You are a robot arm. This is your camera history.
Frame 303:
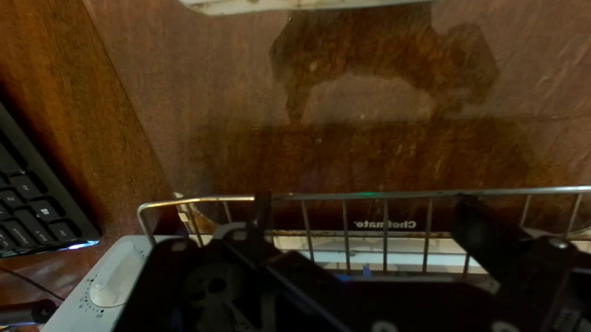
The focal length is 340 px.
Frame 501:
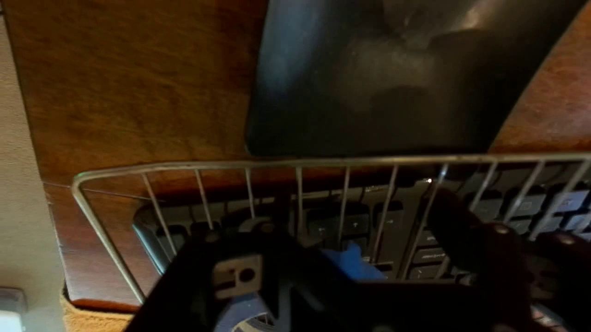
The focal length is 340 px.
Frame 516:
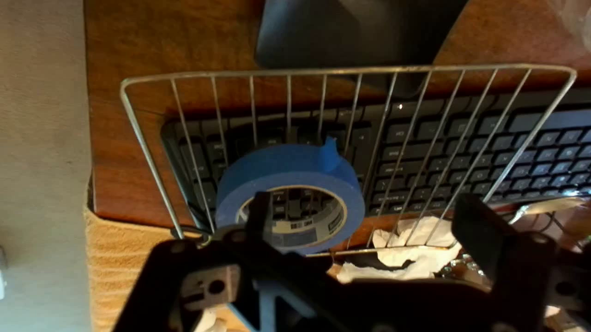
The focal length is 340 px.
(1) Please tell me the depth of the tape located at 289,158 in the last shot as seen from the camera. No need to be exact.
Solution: 212 millimeters
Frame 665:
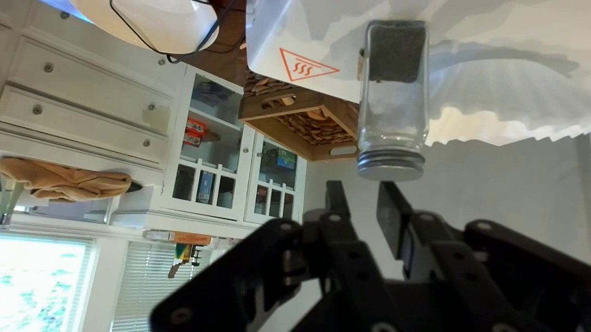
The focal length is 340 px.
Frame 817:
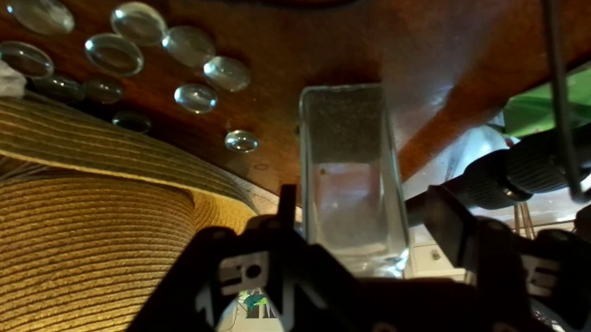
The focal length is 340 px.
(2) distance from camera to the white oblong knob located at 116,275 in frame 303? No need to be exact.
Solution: 229 millimeters
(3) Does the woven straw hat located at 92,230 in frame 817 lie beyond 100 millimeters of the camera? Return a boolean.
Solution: true
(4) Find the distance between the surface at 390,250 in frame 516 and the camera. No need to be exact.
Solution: 399 millimeters
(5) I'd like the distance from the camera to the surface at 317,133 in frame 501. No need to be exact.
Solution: 121 millimeters
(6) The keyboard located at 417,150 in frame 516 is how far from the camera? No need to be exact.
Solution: 269 millimeters
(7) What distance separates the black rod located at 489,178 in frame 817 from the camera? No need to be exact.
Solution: 197 millimeters
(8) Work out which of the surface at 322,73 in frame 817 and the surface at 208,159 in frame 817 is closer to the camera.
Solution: the surface at 322,73 in frame 817
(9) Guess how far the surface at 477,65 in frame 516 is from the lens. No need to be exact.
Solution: 231 millimeters
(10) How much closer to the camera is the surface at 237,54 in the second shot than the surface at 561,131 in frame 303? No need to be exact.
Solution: 64 millimeters
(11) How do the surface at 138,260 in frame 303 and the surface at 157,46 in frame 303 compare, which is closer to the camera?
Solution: the surface at 157,46 in frame 303
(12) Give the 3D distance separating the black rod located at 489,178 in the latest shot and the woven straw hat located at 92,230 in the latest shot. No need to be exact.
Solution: 220 millimeters
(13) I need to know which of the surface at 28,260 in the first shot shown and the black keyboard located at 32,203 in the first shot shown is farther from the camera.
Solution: the surface at 28,260 in the first shot shown
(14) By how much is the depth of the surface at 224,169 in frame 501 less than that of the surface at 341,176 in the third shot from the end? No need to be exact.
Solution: 43 millimeters
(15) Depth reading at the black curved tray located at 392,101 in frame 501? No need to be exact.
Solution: 118 millimeters
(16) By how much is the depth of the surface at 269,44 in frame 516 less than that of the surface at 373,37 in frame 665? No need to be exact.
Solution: 70 millimeters
